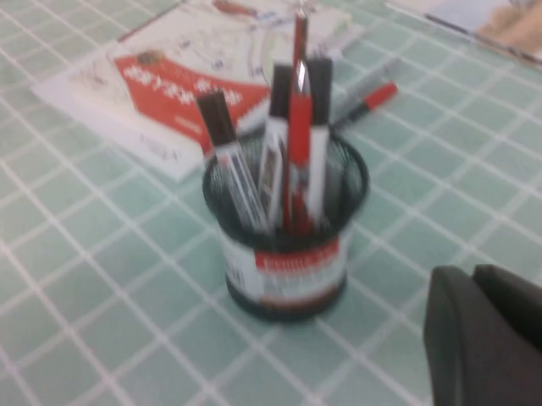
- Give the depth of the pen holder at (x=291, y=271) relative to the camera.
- 282 millimetres
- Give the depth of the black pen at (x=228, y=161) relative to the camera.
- 278 millimetres
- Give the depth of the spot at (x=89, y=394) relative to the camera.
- 307 millimetres
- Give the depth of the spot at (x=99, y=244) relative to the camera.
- 379 millimetres
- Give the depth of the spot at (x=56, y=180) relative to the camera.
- 424 millimetres
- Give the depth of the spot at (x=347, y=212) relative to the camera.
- 278 millimetres
